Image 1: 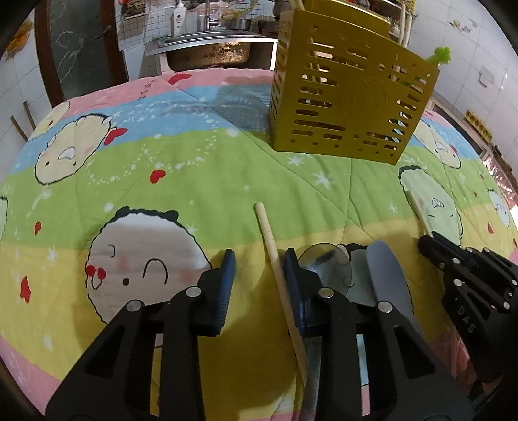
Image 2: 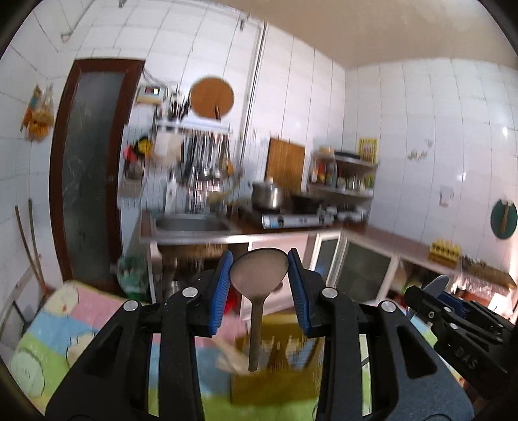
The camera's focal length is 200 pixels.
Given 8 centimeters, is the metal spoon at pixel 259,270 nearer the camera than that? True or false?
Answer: False.
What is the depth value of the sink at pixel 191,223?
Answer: Approximately 118.8 centimeters.
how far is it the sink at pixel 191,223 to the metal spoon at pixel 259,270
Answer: Approximately 115.3 centimeters.
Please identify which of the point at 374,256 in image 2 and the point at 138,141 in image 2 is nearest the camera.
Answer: The point at 138,141 in image 2.
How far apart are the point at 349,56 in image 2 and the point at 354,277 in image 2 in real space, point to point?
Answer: Approximately 244.9 centimeters.
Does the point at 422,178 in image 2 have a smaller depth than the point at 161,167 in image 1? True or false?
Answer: False.
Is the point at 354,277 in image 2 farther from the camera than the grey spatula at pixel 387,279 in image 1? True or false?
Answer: True.
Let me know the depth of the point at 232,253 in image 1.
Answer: Approximately 11.4 centimeters.
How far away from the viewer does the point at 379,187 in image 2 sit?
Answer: Approximately 185.3 centimeters.
